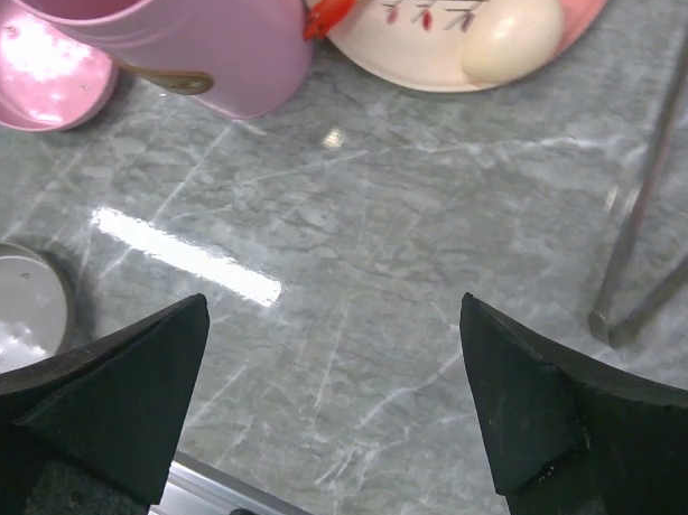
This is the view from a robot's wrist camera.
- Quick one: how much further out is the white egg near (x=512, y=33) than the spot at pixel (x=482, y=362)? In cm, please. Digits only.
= 12.5
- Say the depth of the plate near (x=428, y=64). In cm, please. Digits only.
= 28.7
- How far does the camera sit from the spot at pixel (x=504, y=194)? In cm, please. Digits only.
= 29.5
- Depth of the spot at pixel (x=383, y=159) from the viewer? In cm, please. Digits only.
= 30.4
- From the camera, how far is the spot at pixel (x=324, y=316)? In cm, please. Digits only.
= 31.8
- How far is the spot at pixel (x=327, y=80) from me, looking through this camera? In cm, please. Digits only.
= 30.5
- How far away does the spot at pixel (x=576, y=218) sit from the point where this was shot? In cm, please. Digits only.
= 29.0
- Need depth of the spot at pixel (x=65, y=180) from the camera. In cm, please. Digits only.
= 33.9
